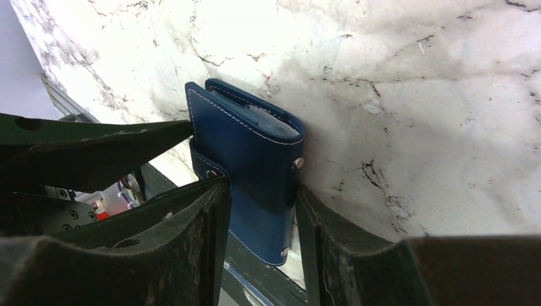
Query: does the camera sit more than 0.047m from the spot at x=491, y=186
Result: Yep.
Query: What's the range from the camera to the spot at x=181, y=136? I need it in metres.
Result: 0.168m.
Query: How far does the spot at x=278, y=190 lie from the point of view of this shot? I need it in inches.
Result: 5.3in.
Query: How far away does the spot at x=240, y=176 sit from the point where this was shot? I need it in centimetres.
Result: 14.9cm.
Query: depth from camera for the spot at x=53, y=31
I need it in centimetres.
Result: 34.8cm.
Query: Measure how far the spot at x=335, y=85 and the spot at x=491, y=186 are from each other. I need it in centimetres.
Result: 6.2cm.
